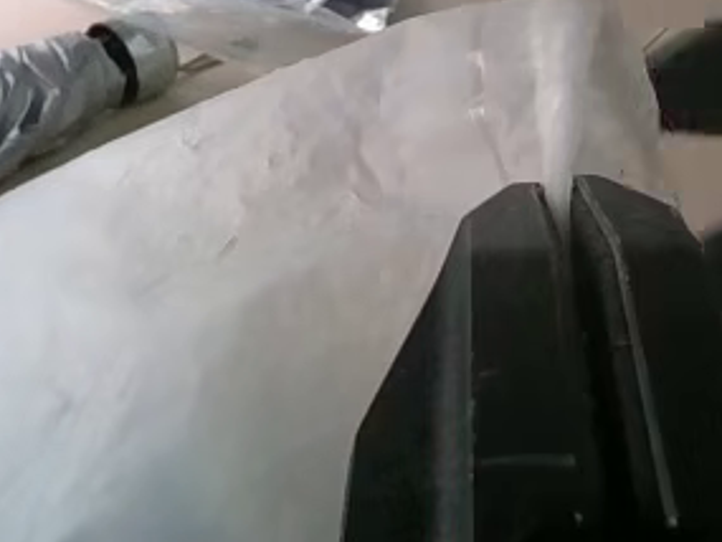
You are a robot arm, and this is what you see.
What's the depth of the surface at (236, 472) in this frame? Give it in inches. Reply in plain English. It's roughly 3.4 inches from the lens.
The surface at (297, 178) is how far from the camera? Give it in inches. Reply in plain English. Roughly 5.0 inches from the viewpoint.
Estimate the camera's range to the surface at (697, 246). Give it in inches. Reply in plain English. 2.9 inches.
Along the viewing direction, how far away is the surface at (659, 439)? Give it in inches. Reply in plain English. The surface at (659, 439) sits about 2.4 inches away.
What depth would a depth sensor at the camera report for the surface at (404, 100)? Give it in inches. Reply in plain English. Roughly 5.1 inches.
Need to know the nearer one: the surface at (297, 409) or the surface at (538, 327). Reply in plain English. The surface at (538, 327) is closest.
